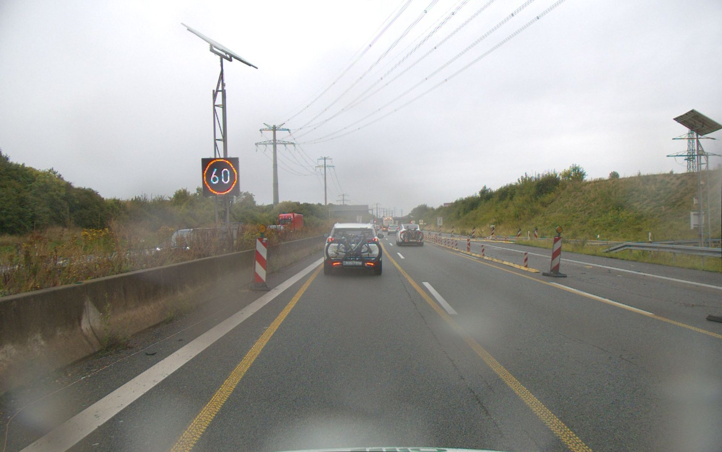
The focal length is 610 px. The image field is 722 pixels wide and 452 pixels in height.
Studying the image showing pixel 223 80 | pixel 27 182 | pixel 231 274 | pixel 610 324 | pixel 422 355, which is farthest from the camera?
pixel 27 182

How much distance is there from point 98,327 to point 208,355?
1.36m

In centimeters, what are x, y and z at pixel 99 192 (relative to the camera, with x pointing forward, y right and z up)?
(6706, -2958, 312)

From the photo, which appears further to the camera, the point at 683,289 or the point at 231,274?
the point at 683,289

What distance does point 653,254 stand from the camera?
25939 mm

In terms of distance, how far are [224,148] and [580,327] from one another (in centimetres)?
1301

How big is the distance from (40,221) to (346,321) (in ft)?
180

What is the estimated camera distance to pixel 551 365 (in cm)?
675

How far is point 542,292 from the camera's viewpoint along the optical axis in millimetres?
14158

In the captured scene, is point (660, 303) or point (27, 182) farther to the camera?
point (27, 182)

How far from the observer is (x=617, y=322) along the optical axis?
9.81 meters

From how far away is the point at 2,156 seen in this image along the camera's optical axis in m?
57.6

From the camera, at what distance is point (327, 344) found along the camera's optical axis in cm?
781

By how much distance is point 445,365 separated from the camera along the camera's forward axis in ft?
22.0

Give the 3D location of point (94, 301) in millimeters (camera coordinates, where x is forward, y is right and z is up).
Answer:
(7256, -3251, -906)

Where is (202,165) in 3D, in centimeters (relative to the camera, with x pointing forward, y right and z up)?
(1842, -498, 165)

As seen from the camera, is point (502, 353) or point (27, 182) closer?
point (502, 353)

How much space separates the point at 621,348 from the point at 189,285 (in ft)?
23.6

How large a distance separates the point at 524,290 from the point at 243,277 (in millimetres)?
6840

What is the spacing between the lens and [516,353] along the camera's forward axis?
7390 mm

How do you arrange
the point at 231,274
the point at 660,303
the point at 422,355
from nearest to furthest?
1. the point at 422,355
2. the point at 660,303
3. the point at 231,274

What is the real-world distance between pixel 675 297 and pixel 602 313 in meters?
3.51

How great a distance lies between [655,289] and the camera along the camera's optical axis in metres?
14.8
